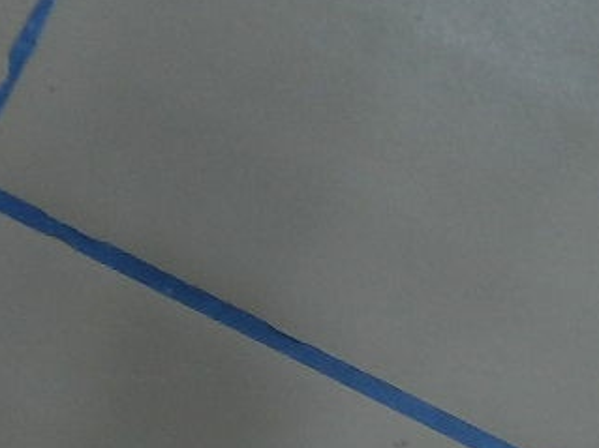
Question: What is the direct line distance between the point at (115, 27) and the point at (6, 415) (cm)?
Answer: 18.6

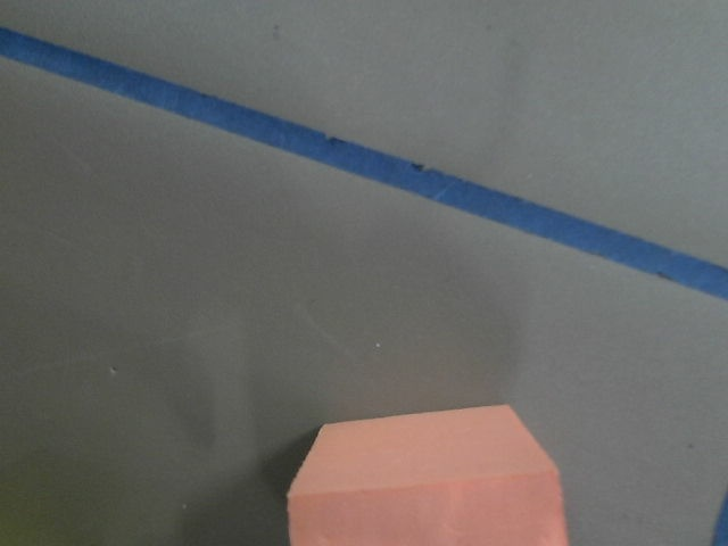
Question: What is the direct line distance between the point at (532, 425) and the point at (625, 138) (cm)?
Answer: 9.9

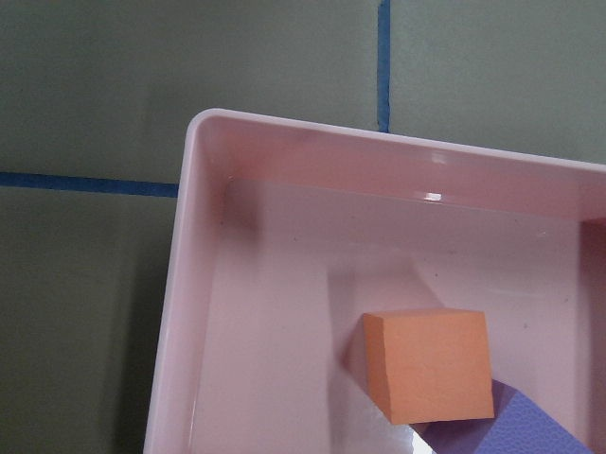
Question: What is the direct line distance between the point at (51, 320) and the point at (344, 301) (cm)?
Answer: 20.3

